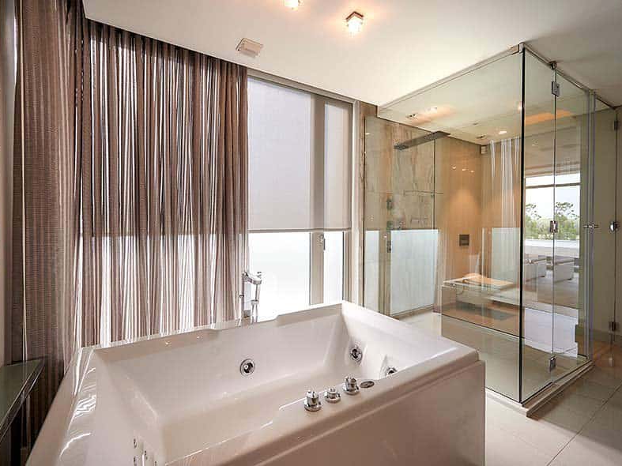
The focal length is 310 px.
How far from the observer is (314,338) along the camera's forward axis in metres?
2.24

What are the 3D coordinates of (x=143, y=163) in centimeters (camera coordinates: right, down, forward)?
(-114, -47, 211)

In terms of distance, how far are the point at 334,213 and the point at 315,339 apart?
141cm

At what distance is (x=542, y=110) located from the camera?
235cm

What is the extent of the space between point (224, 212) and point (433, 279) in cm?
196

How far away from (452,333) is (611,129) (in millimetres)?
2724

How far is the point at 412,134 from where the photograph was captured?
3002mm

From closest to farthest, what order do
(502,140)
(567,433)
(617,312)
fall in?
(567,433)
(502,140)
(617,312)

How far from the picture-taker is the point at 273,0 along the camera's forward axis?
5.68ft

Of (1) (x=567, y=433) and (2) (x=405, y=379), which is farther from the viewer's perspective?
(1) (x=567, y=433)

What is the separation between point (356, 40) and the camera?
2106mm

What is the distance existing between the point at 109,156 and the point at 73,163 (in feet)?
0.66

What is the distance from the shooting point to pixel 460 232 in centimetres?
266

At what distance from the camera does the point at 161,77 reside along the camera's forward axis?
2.19 m

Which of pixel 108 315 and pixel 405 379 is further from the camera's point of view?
pixel 108 315

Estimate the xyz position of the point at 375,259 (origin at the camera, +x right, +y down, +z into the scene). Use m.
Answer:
(0.68, 0.28, 3.35)

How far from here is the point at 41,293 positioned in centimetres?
135

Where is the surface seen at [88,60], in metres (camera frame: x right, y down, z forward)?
(-1.40, -1.08, 1.94)

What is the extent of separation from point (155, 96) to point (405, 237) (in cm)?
246

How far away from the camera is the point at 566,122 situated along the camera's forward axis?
8.58 feet

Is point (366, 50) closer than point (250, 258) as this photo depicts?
Yes

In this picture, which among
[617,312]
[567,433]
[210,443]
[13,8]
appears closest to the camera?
[13,8]

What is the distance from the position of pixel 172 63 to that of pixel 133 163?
0.78m
